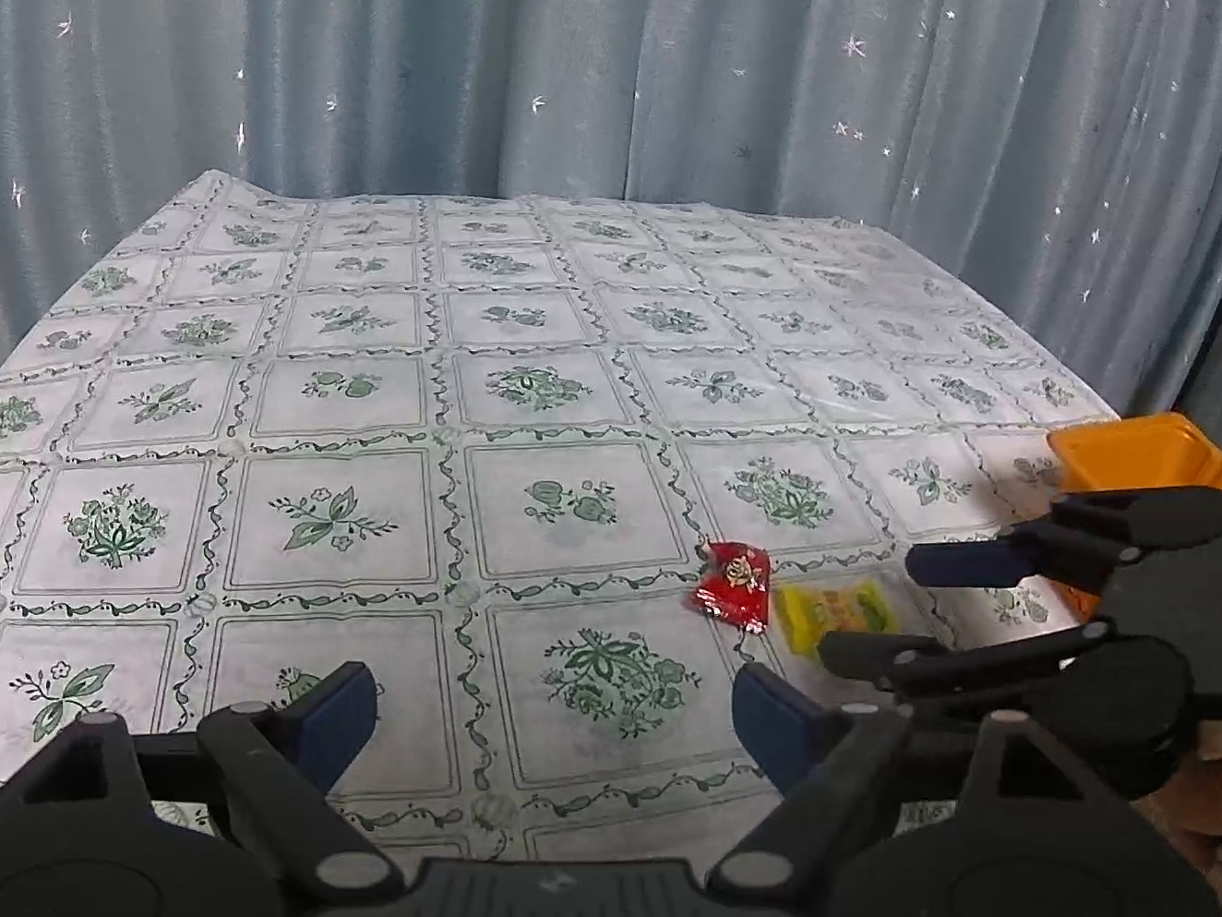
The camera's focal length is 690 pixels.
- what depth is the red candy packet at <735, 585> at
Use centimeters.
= 26
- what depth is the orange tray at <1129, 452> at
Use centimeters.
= 30
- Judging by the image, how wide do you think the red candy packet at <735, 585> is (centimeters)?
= 3
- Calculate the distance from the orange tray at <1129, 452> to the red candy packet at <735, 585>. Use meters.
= 0.28
